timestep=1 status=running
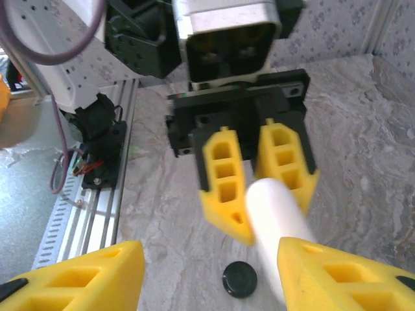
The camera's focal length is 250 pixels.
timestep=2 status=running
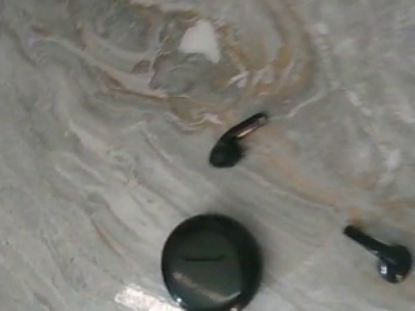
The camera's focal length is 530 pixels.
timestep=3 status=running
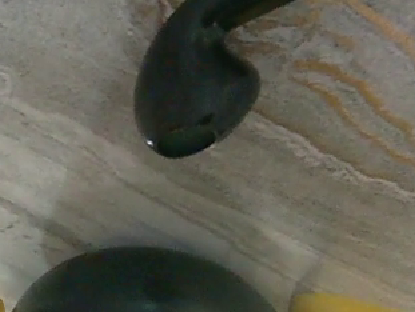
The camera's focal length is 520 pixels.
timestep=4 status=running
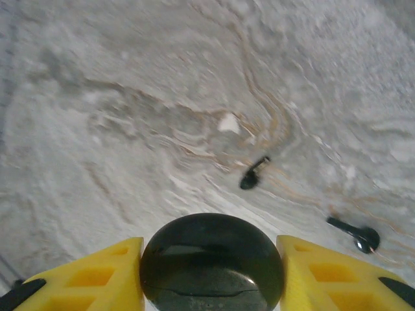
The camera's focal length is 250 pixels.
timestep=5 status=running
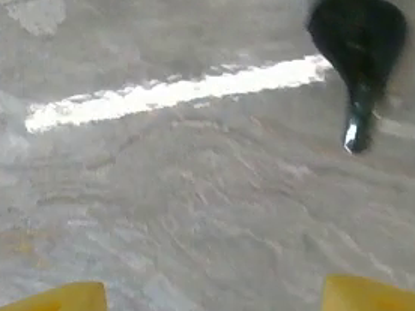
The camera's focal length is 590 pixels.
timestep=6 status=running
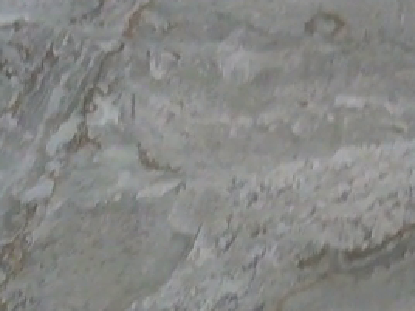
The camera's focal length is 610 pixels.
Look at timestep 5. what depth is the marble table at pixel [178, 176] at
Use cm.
Approximately 13.0 centimetres.

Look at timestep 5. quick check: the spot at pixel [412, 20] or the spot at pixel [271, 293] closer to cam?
the spot at pixel [412, 20]

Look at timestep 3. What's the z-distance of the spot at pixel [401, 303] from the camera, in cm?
I'd say 9.5 centimetres.

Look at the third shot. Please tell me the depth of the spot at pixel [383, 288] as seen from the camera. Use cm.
9.3 centimetres or so.

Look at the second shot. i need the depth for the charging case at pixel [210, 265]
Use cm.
The charging case at pixel [210, 265] sits about 23.8 centimetres away.

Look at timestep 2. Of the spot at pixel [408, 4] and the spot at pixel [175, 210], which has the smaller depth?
Closer: the spot at pixel [408, 4]

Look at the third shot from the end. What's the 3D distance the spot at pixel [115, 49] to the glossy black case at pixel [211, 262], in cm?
Best guess: 33.1 centimetres.

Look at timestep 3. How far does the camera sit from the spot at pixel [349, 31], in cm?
Somewhere near 6.7 centimetres.

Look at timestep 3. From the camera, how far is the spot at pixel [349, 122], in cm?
About 7.4 centimetres.

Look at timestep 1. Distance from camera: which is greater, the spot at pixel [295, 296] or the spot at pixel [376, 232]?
The more distant is the spot at pixel [376, 232].

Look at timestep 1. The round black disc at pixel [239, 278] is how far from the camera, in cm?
Approximately 35.2 centimetres.

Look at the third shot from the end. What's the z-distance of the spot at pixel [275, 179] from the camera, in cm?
That's 20.2 centimetres.

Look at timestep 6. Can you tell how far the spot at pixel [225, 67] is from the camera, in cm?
Somewhere near 22.6 centimetres.

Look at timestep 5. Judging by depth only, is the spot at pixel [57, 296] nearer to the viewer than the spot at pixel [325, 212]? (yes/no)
Yes.

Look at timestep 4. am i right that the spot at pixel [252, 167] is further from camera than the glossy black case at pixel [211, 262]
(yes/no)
Yes.

